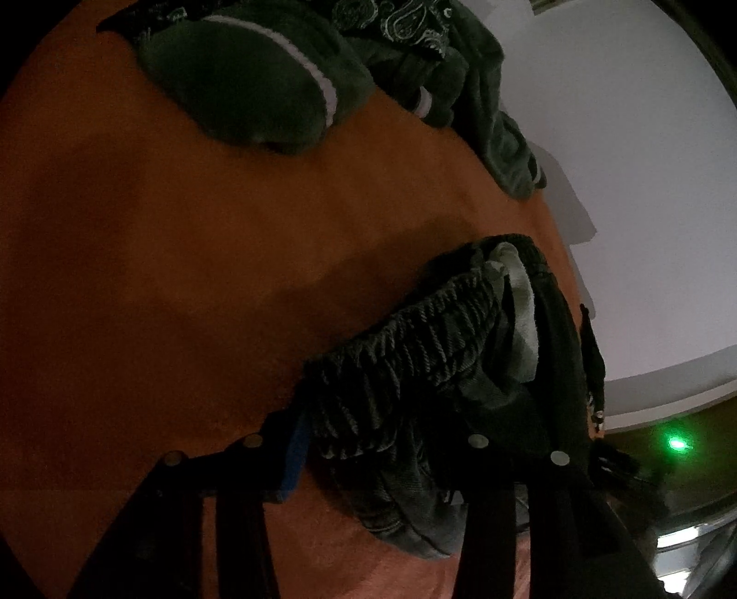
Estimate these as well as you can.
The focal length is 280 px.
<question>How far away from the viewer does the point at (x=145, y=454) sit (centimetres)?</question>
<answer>approx. 7.2 centimetres</answer>
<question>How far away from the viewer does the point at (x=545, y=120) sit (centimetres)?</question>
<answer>approx. 70.3 centimetres</answer>
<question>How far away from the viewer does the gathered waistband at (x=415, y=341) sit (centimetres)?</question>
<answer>approx. 13.1 centimetres</answer>
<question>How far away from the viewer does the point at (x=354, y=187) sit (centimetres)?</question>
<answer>approx. 18.1 centimetres</answer>
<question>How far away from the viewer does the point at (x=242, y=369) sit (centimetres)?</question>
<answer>approx. 10.8 centimetres</answer>
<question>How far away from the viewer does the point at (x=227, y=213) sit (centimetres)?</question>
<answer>approx. 11.9 centimetres</answer>
